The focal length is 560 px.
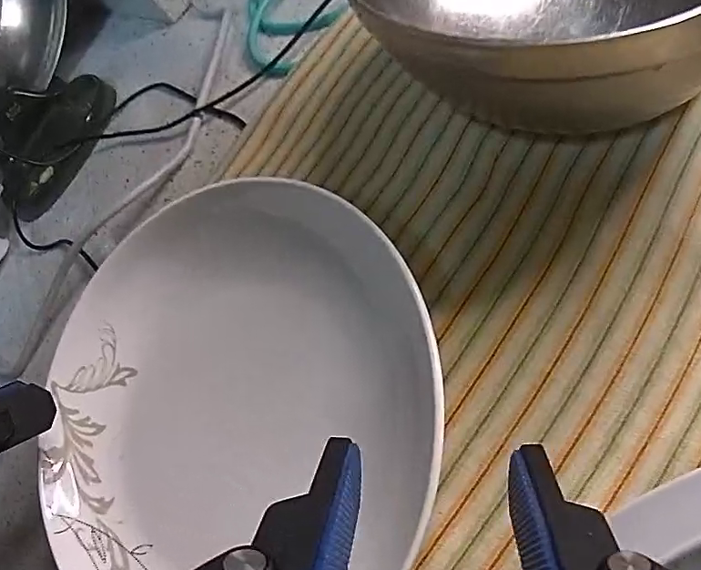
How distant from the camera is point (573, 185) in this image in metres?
0.176

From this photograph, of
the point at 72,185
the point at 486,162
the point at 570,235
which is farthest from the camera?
the point at 72,185

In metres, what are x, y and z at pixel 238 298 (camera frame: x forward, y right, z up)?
(0.222, -0.045, -0.005)

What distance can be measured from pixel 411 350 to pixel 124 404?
141mm

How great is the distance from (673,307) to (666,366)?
0.019 metres

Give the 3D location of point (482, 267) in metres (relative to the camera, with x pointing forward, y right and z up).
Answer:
(0.183, 0.043, 0.006)

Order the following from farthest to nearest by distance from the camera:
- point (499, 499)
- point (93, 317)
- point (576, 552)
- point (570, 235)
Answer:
point (93, 317) > point (570, 235) > point (499, 499) > point (576, 552)

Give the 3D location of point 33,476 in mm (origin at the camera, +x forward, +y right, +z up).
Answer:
(293, -200, -113)

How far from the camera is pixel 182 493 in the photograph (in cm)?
20.3

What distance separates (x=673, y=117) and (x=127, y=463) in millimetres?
253

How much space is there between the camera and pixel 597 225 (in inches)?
6.60

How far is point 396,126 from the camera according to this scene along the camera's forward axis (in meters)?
0.221

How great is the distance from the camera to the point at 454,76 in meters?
0.148

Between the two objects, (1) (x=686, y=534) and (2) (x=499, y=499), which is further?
(2) (x=499, y=499)

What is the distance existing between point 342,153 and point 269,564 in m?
0.182

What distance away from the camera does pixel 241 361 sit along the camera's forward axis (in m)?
0.212

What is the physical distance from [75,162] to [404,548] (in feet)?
1.255

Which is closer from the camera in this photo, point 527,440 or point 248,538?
point 527,440

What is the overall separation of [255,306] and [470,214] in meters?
0.089

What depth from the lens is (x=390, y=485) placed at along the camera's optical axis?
0.154 metres

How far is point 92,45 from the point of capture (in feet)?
1.620

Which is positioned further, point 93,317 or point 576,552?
point 93,317

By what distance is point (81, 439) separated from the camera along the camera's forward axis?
0.221 metres
